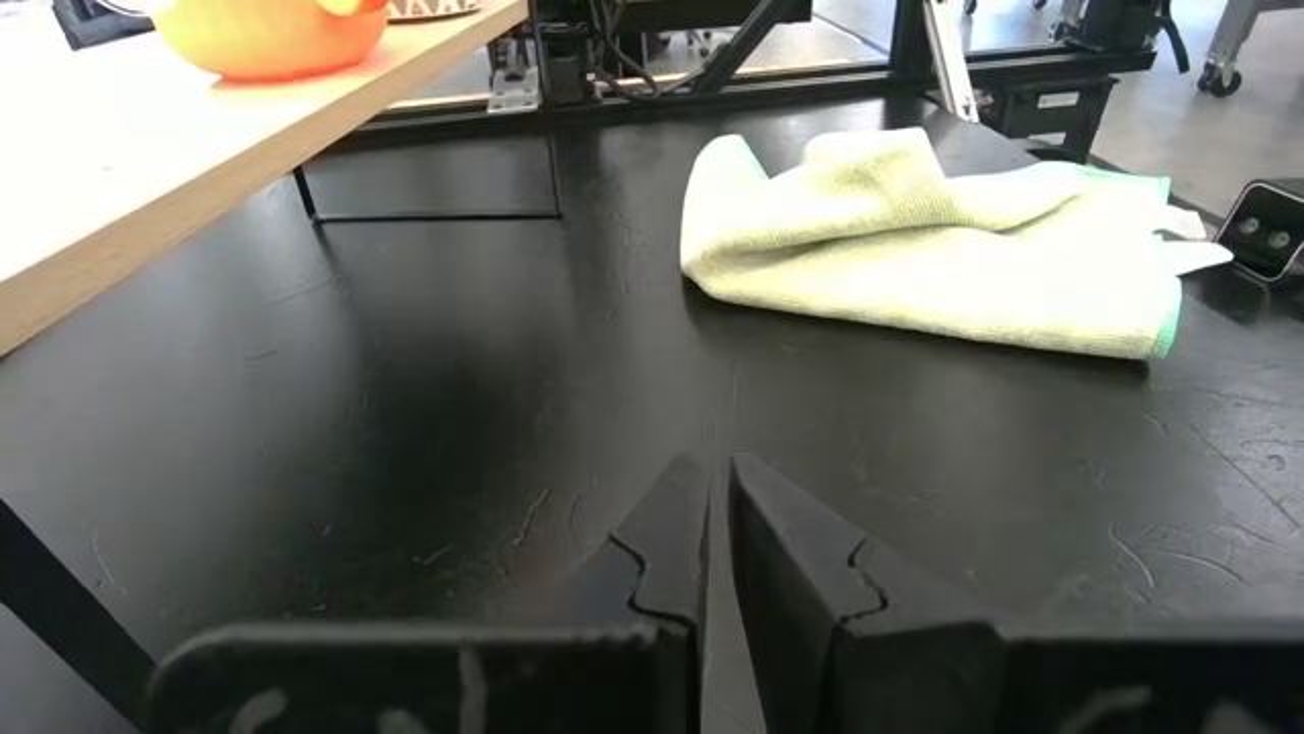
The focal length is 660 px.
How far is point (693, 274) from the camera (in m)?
0.376
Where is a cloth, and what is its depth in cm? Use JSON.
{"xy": [1021, 257], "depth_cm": 34.6}
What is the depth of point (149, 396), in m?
0.340
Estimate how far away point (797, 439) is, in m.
0.288
